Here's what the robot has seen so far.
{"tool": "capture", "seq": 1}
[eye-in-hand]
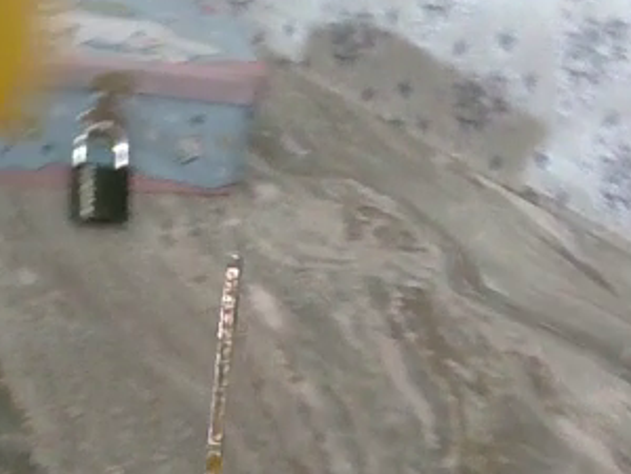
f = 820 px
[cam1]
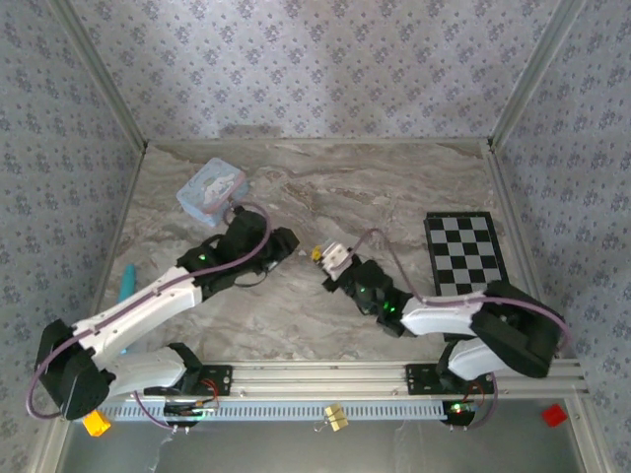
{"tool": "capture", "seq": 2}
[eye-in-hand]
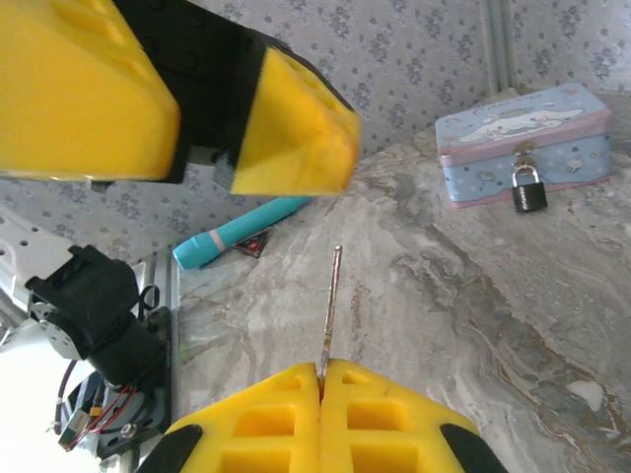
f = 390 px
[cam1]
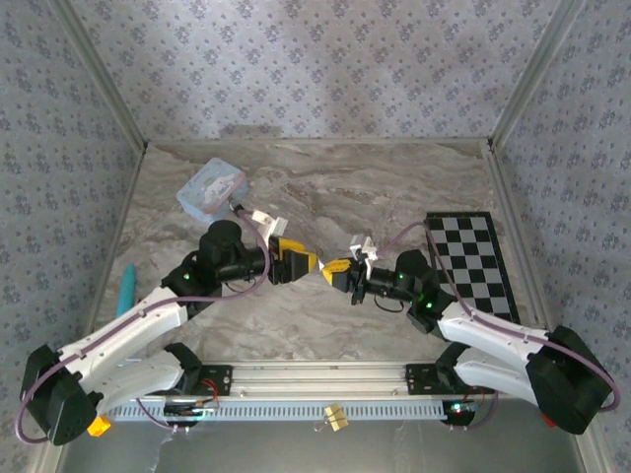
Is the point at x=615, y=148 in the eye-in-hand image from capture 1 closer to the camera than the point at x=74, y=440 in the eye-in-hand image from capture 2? no
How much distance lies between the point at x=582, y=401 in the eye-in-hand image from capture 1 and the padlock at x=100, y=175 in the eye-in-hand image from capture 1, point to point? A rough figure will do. 257 mm
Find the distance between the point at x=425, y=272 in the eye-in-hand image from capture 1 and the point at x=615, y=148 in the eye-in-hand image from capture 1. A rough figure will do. 165 mm
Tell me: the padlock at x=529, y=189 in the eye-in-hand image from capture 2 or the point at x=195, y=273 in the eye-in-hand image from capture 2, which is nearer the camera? the padlock at x=529, y=189 in the eye-in-hand image from capture 2
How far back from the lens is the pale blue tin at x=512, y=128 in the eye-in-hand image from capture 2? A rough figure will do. 418 mm
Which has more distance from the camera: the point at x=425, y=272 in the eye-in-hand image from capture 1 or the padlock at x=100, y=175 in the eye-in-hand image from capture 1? the point at x=425, y=272 in the eye-in-hand image from capture 1
